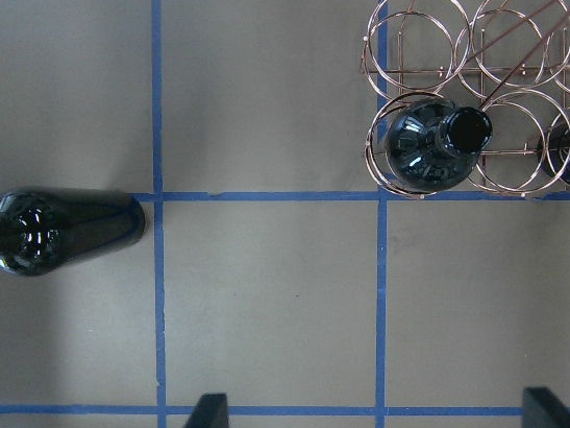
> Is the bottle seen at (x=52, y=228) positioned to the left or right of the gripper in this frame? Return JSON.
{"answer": "left"}
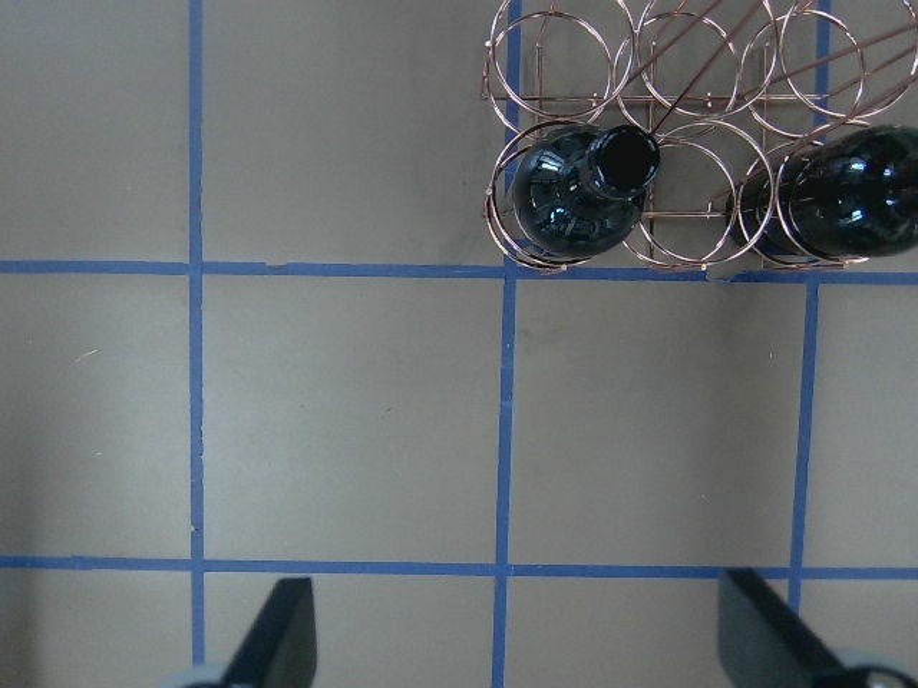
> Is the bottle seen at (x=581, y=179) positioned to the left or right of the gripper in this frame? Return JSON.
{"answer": "right"}
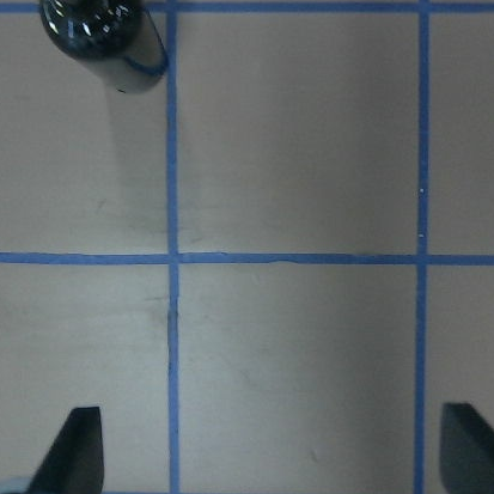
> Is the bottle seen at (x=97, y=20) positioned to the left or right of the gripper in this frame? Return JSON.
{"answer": "left"}
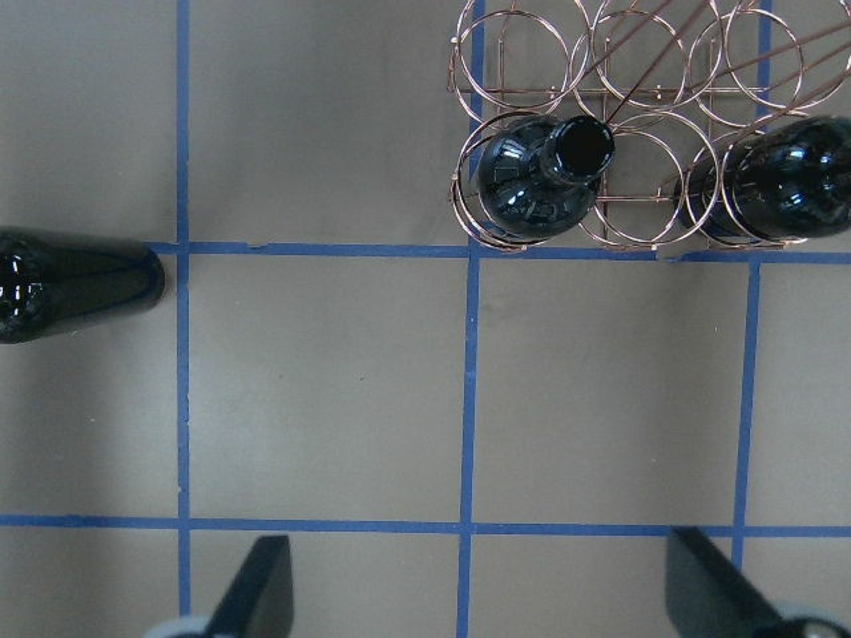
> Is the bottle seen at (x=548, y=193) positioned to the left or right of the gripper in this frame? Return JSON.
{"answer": "right"}
